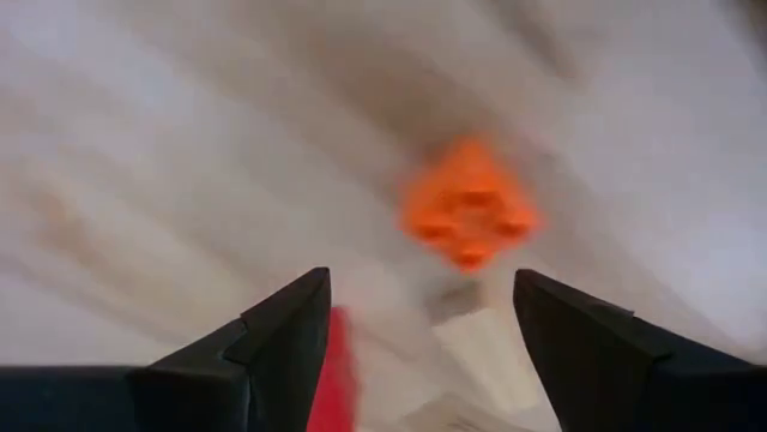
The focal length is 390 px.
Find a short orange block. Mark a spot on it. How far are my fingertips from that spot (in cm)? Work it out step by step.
Where the fingertips would meet: pixel (429, 283), depth ≈ 10.9 cm
Short orange block: pixel (470, 215), depth ≈ 12.2 cm
Ahead = object depth - fingertip depth = 12.2 - 10.9 = 1.3 cm
Right of the fingertips ≈ 1.4 cm
Down from the fingertips ≈ -1.9 cm
Distance = √(ahead² + right² + down²) = √(1.3² + 1.4² + (-1.9)²) = 2.7 cm
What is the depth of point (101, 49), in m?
0.113
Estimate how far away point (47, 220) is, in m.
0.149
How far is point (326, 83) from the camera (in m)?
0.117
